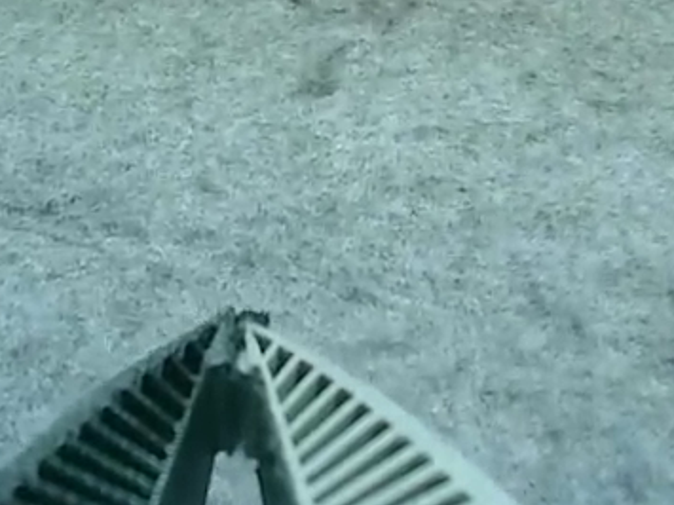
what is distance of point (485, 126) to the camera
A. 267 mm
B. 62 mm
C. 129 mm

A

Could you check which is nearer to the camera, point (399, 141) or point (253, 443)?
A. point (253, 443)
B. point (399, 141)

A

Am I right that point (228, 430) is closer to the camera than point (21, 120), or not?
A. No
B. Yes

B

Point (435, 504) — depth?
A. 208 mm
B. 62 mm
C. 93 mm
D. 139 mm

C

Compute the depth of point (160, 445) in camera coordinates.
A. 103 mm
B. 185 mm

A

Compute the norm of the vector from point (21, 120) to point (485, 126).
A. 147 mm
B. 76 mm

A

